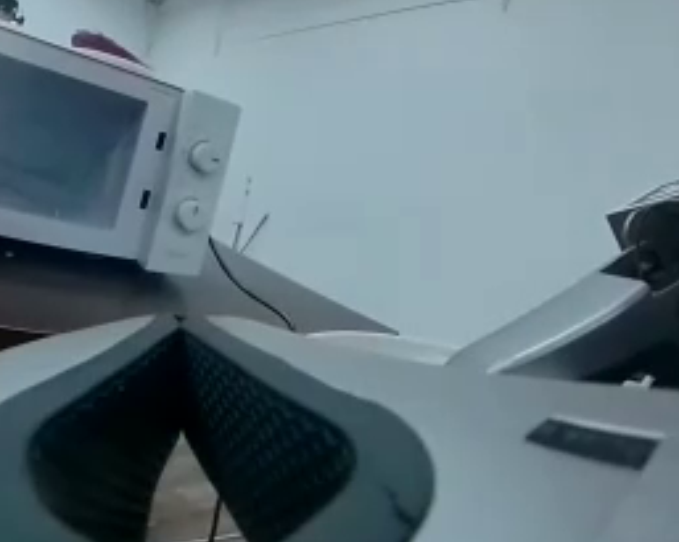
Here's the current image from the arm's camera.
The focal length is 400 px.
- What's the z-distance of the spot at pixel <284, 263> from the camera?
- 256 cm.
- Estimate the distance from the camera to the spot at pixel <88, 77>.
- 35 cm.
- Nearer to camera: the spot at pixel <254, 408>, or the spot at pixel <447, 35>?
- The spot at pixel <254, 408>.
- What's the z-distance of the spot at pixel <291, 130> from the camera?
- 257 cm.
